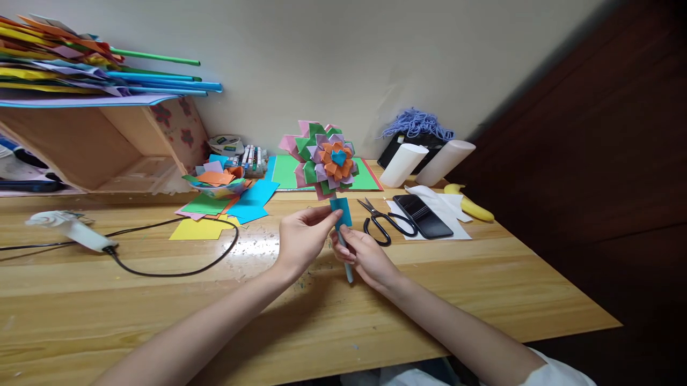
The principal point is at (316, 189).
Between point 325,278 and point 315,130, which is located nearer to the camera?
point 315,130

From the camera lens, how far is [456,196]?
0.456 meters

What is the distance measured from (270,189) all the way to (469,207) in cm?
51.1

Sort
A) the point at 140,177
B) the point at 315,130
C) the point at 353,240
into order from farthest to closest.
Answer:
the point at 140,177 > the point at 353,240 > the point at 315,130

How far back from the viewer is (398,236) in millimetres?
366

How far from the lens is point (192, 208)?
0.377m

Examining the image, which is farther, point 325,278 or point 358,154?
point 358,154

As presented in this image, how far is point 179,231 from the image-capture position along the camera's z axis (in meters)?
0.336

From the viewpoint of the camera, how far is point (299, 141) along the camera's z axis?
0.187m

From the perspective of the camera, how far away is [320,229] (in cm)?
21.1

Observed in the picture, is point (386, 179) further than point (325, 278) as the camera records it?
Yes

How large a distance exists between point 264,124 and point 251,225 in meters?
0.363

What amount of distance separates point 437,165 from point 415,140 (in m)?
0.108

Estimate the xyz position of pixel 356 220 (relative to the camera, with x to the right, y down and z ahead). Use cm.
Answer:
(9.3, 9.4, 38.9)

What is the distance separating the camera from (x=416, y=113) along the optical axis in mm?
447

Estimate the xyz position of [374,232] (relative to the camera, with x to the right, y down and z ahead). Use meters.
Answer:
(0.126, 0.122, 0.363)

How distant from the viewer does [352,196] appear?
0.449m

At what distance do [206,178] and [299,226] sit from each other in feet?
0.922

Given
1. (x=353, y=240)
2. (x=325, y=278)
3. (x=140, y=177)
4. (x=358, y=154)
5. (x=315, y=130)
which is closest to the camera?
(x=315, y=130)

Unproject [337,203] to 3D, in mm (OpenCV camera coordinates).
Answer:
(31, 26, 246)

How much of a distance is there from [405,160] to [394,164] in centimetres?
3.8

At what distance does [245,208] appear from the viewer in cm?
38.7

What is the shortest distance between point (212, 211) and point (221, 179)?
0.096 meters
